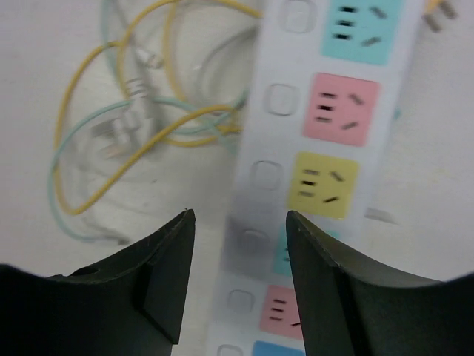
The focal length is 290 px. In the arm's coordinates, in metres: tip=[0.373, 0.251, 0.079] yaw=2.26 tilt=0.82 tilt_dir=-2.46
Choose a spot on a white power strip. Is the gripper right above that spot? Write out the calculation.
White power strip: at (275, 141)
Where the gripper would land: (240, 212)
Offset right in the image ≈ 0.019 m
Offset up in the image ≈ 0.039 m
Image right, in the arm's axes = (cos(yaw), sin(yaw)) = (cos(2.26), sin(2.26)) = (-0.636, 0.772)
Image up, in the arm's axes = (-sin(yaw), cos(yaw)) = (-0.772, -0.636)
Move = offset right × image right + offset up × image up = 0.019 × (-0.636, 0.772) + 0.039 × (-0.772, -0.636) = (-0.042, -0.010) m
Target = tip + move = (0.373, 0.251) + (-0.042, -0.010) = (0.331, 0.241) m
Distance to move = √((-0.042)² + (-0.010)²) = 0.043 m
Lined up (within 0.02 m)? 0.043 ≥ 0.02, so no
